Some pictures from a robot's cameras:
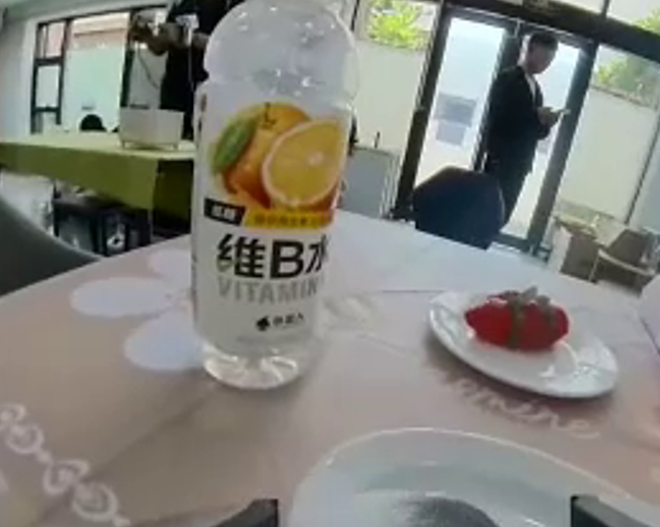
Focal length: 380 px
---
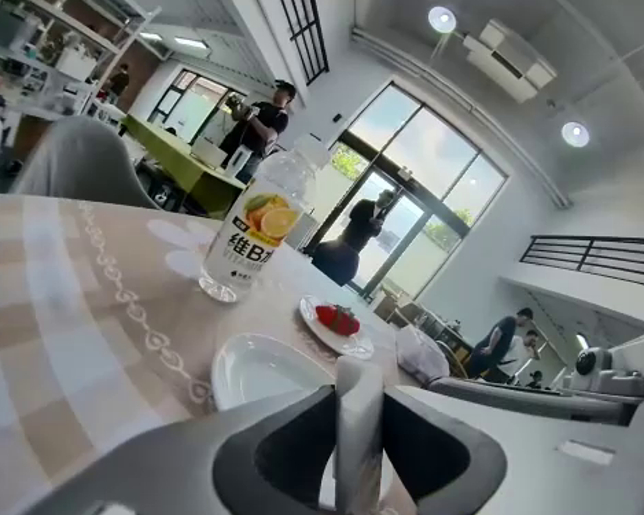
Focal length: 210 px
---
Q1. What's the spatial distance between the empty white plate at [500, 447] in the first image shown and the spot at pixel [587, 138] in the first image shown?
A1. 433 centimetres.

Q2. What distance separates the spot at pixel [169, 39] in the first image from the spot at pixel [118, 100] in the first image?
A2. 330 centimetres.

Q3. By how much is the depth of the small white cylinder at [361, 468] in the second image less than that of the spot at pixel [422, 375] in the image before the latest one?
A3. 15 centimetres.

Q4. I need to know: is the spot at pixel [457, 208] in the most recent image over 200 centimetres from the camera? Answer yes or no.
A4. Yes.

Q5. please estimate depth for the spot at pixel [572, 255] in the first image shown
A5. 296 centimetres.

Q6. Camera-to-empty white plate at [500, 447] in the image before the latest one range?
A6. 14 centimetres.

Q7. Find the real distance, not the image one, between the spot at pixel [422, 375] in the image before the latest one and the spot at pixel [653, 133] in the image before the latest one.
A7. 452 centimetres.

